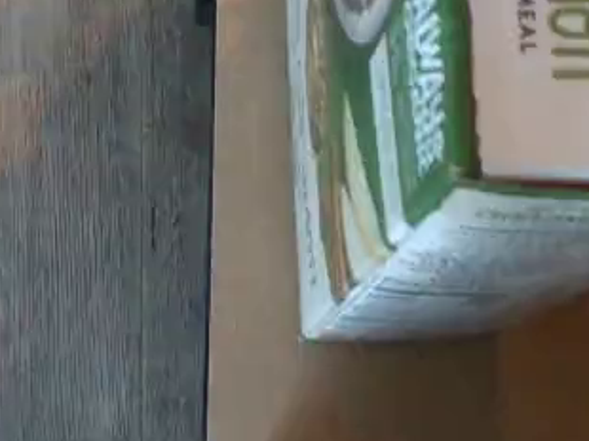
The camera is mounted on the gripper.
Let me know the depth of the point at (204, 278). 44.9cm
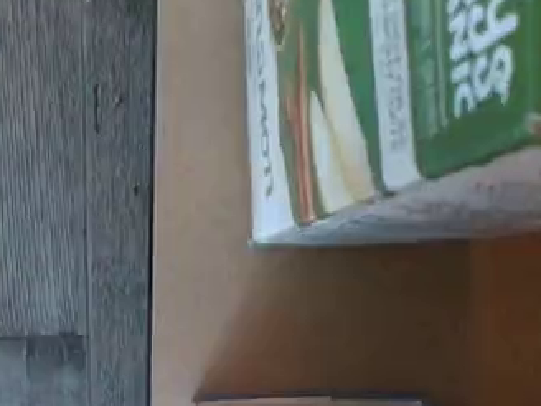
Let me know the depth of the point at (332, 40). 16.6cm
